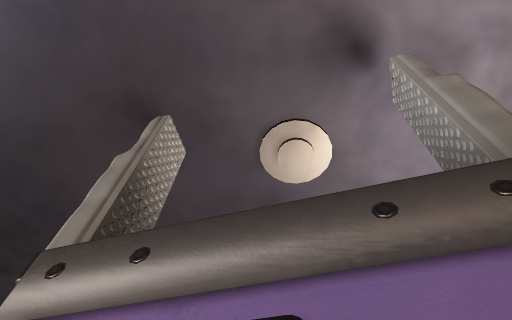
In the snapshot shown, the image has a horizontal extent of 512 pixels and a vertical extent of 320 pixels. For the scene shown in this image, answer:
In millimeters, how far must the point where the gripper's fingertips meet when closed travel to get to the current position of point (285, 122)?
26

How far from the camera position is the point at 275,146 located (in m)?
0.22

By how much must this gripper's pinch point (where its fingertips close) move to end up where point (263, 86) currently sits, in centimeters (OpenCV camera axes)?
(-0.8, -1.5, 1.7)

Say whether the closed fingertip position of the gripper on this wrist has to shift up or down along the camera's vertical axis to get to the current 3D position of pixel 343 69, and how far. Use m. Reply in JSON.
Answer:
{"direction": "up", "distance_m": 0.023}

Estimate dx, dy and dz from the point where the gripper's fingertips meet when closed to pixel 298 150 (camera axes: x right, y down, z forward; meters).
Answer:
(0.013, 0.020, 0.030)

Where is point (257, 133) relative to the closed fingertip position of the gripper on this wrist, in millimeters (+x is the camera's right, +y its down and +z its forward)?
(-11, 10, 33)

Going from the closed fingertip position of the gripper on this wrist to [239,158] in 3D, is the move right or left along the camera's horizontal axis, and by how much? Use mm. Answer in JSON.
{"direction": "left", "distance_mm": 22}

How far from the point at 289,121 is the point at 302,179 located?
41 millimetres

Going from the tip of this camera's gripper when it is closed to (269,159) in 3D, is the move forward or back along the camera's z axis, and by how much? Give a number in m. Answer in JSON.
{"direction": "forward", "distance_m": 0.038}

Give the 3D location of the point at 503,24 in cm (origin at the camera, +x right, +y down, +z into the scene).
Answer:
(12.3, -6.7, 17.9)

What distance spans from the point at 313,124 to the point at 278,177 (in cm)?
4.2

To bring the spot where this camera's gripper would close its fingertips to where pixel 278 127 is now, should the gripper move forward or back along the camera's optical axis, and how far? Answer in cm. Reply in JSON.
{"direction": "forward", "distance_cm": 2.7}

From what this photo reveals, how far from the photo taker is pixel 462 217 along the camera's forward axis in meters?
0.06

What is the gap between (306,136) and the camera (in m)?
0.21

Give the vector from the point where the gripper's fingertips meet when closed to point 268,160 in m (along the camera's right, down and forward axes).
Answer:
(-0.004, 0.026, 0.038)

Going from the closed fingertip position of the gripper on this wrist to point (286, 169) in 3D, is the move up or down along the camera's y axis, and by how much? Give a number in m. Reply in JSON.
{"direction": "down", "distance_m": 0.032}

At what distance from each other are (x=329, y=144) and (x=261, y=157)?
4.2 centimetres

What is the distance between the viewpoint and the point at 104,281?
7.2cm

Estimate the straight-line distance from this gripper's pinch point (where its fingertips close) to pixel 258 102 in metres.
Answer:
0.03

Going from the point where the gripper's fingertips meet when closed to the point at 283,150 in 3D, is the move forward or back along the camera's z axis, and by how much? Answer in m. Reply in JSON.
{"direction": "forward", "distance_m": 0.031}
